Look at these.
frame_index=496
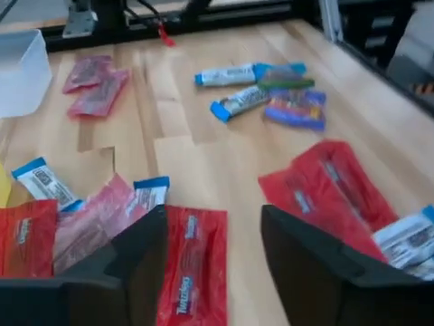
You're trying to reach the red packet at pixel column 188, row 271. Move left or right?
Left.
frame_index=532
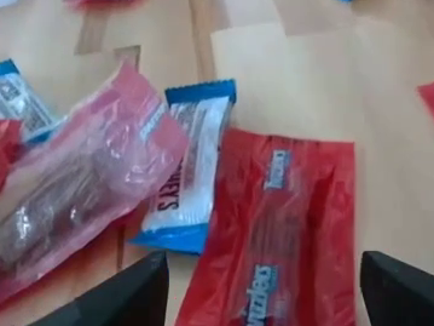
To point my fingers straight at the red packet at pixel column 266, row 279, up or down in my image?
Down.
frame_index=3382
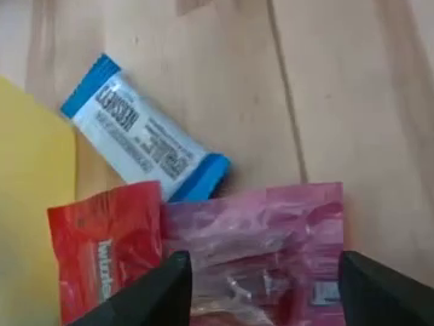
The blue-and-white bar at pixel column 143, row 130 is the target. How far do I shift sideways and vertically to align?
Left: 4.4cm; up: 2.8cm.
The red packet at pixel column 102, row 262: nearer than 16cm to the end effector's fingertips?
Yes.
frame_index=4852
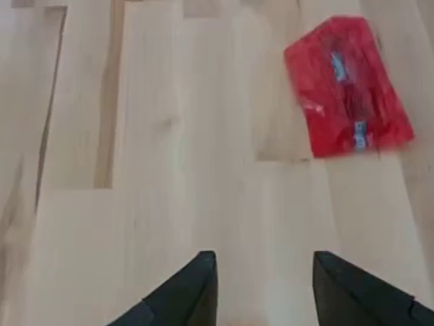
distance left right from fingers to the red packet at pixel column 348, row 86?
Right: 6.7cm.
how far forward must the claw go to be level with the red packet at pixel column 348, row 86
Roughly 17.0cm.
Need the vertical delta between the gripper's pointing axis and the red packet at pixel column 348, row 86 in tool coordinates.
Up: 3.7cm.
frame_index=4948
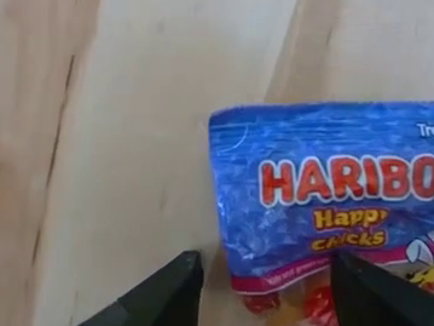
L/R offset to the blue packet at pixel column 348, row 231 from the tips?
Right: 2.0cm.
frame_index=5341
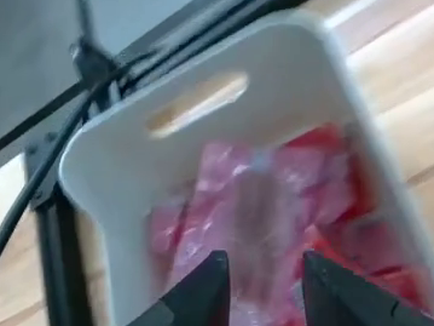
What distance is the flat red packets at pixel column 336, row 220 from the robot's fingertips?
Roughly 9.2cm.
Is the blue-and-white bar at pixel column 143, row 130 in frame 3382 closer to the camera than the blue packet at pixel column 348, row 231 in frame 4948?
No.
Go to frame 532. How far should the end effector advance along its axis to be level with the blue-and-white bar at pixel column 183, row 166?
Roughly 4.6cm.
